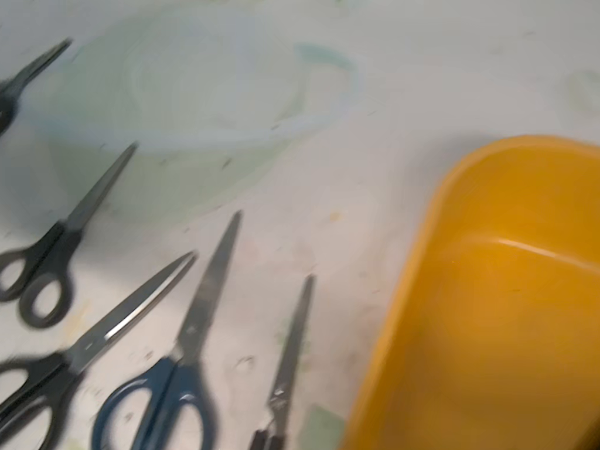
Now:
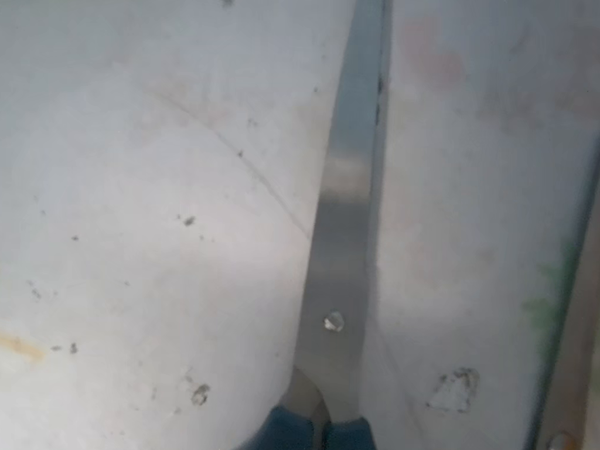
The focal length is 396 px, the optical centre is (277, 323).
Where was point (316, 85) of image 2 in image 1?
[210, 255]
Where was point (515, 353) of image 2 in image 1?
[269, 352]
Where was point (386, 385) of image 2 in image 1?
[218, 359]
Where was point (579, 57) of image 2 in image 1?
[300, 253]
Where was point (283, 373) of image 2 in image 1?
[180, 350]
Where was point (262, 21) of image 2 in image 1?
[196, 236]
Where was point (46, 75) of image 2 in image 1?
[125, 246]
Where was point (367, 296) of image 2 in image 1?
[216, 325]
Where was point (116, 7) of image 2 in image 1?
[152, 229]
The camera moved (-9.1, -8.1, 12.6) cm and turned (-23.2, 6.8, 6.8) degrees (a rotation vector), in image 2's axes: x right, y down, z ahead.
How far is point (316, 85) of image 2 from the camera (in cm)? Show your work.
Same point in image 1: (210, 255)
Lens distortion: small, but non-square pixels can throw off triangulation
Estimated depth: about 8.8 cm
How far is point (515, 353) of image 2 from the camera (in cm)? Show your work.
Same point in image 1: (269, 352)
Lens distortion: small
With the camera's turn undone = (269, 352) rotated by (23.2, -6.8, -6.8) degrees = (213, 190)
Disparity in x = 213 - 515 = -302 px
Pixels from centre = 213 - 277 = -64 px
Depth = (focal length * move right - pixels from centre * move ahead) / disparity = (396 * (-9.1) - (-64) * 12.6) / (-302) = (-3603.6 - (-806.4)) / (-302) = -2797.2 / (-302) = 9.3 cm
